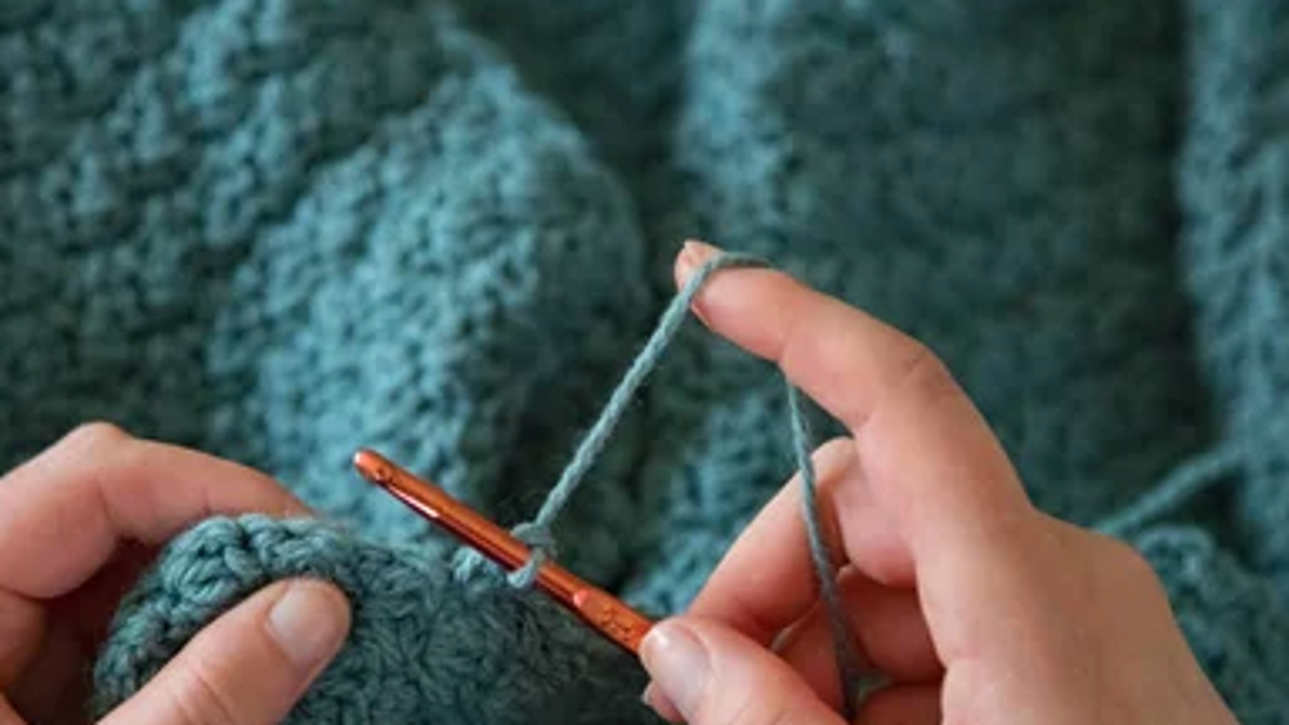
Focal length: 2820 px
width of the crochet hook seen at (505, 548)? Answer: 0.006 meters
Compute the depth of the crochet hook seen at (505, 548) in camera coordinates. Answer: 0.526 meters
